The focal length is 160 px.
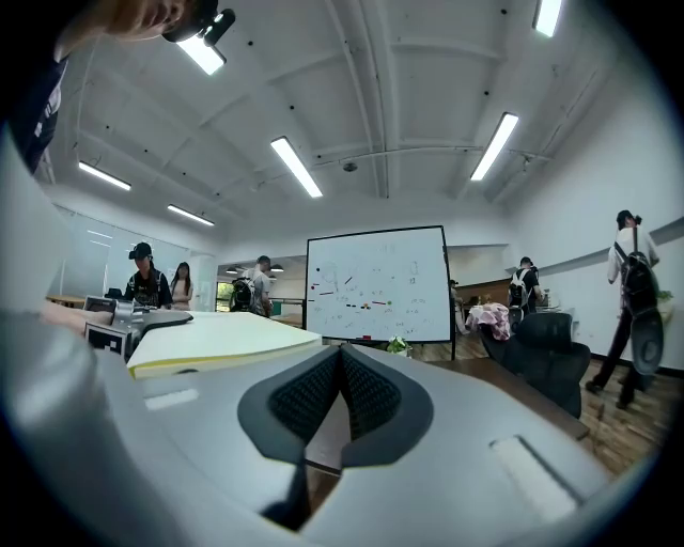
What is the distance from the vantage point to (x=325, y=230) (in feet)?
12.757

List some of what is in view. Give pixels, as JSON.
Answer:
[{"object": "board", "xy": [213, 340]}]

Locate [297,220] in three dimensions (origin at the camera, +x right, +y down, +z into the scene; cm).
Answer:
(-117.7, -125.6, 414.7)

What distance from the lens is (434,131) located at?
1935mm

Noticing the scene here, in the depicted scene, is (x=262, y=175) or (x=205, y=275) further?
(x=205, y=275)

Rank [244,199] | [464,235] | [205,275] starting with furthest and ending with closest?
[205,275] → [244,199] → [464,235]

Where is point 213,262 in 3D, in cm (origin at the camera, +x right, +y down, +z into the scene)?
(-435.5, -17.7, 463.8)

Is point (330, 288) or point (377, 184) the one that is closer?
point (330, 288)

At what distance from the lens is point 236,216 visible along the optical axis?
4429mm

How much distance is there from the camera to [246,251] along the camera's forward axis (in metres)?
4.472

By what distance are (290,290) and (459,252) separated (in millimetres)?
5121

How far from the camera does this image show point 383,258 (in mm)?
1298

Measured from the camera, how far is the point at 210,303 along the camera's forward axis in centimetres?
434.3

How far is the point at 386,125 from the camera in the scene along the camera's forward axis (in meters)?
1.870

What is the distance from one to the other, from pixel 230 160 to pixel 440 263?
12.845ft

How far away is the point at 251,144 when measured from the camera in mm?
2354

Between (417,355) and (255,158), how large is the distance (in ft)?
17.088

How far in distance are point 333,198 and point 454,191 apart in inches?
117.45
